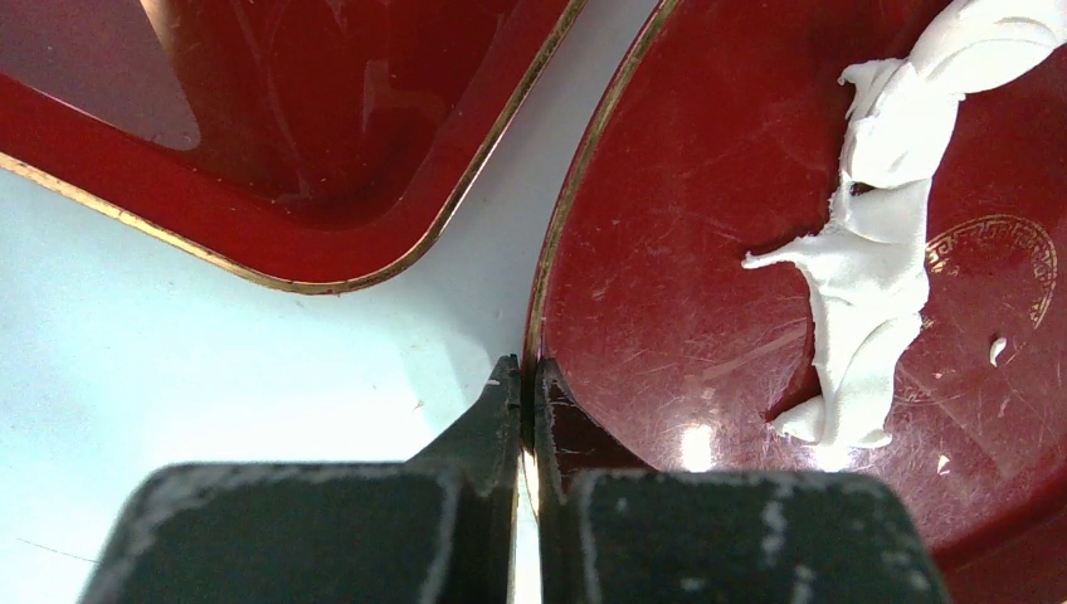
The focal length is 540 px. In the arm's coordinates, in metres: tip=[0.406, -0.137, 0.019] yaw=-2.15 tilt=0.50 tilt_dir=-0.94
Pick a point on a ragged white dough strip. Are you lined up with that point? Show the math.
Ragged white dough strip: at (987, 38)
Spot straight below the gripper: (527, 361)
Offset right in the picture ≈ 0.110 m
Offset up in the picture ≈ 0.083 m
Picture right, in the arm's axes = (cos(yaw), sin(yaw)) = (cos(-2.15), sin(-2.15)) = (-0.547, -0.837)
Picture up, in the arm's axes = (-sin(yaw), cos(yaw)) = (0.837, -0.547)
Move = offset right · picture right + offset up · picture up = 0.110 · (-0.547, -0.837) + 0.083 · (0.837, -0.547) = (0.009, -0.137) m
Goal = tip + move = (0.406, -0.137) + (0.009, -0.137) = (0.415, -0.274) m
Distance to move = √(0.009² + (-0.137)²) = 0.137 m
Lined up (within 0.02 m)? 0.137 ≥ 0.02, so no
